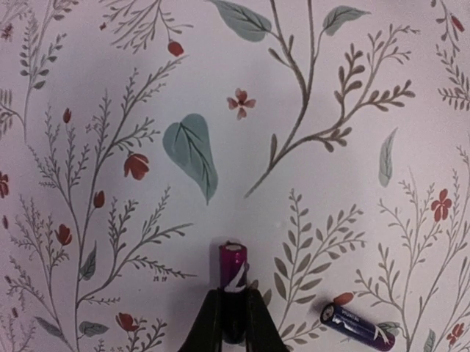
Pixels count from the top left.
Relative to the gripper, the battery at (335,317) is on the right.
